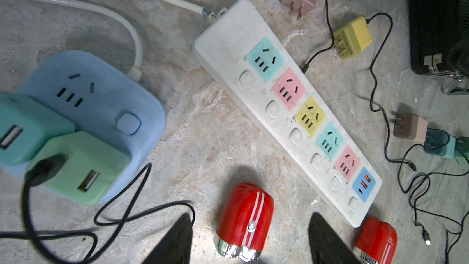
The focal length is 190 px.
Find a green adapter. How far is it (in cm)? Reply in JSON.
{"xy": [81, 171], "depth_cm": 11.3}
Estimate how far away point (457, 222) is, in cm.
39.0
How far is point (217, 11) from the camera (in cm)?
22.0
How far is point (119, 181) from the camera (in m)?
0.156
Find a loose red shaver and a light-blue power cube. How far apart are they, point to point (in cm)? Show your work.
Loose red shaver: pixel (245, 220), depth ~ 19.6 cm
Light-blue power cube: pixel (101, 103), depth ~ 15.5 cm
Difference across the image ~ 16.3 cm
Depth difference = 19.6 - 15.5 = 4.1 cm
Straight-line distance = sqrt(difference across the image**2 + depth difference**2) = sqrt(16.3**2 + 4.1**2) = 16.8 cm
